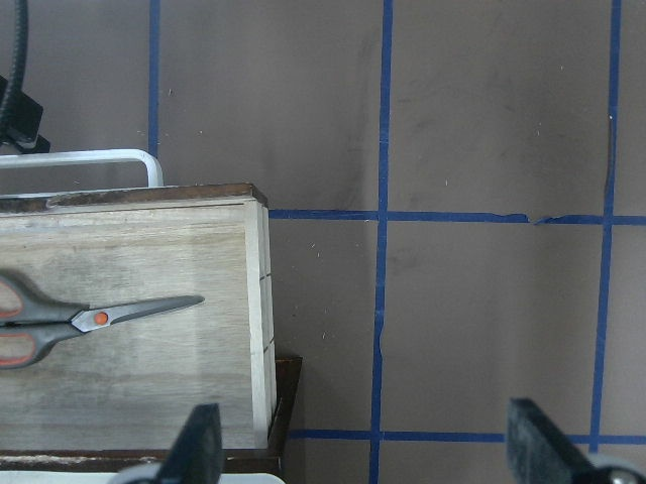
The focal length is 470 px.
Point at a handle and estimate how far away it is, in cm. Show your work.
Position in the image: (25, 345)
Edge pixels: (39, 324), (41, 358)
Size in pixels = sqrt((41 - 39)**2 + (358 - 324)**2) = 34 px
Actual size ~ 2.8 cm
Distance from the camera = focal length * actual size / size in pixels = 470 * 2.8 / 34 = 38.7 cm
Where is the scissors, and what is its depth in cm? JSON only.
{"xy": [36, 322], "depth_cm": 37.8}
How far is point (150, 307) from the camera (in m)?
0.380
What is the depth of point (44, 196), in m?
0.339
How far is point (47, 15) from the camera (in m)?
0.487
